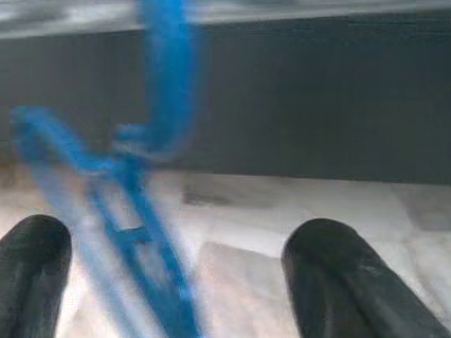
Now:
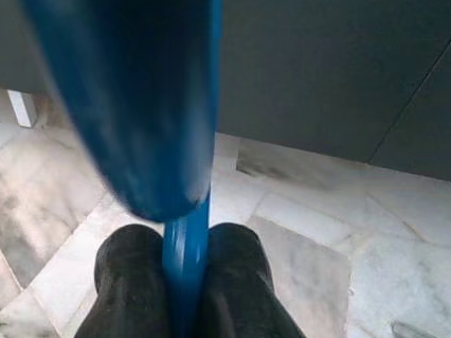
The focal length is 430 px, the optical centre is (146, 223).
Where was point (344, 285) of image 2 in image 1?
hidden
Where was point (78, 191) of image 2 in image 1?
hidden
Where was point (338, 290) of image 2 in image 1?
hidden
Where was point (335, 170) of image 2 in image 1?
[271, 188]
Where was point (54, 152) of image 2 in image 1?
[10, 213]
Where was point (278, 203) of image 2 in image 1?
[227, 227]
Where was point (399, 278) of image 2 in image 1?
hidden
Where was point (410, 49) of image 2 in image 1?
[302, 75]
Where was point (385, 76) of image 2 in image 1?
[289, 100]
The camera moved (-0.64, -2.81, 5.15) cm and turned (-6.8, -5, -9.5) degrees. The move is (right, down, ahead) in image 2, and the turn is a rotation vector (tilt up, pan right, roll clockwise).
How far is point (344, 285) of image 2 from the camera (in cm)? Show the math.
Same point in image 1: hidden, so can't triangulate
Depth: about 84.3 cm
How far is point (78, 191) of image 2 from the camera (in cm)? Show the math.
Same point in image 1: hidden, so can't triangulate
Depth: about 96.9 cm
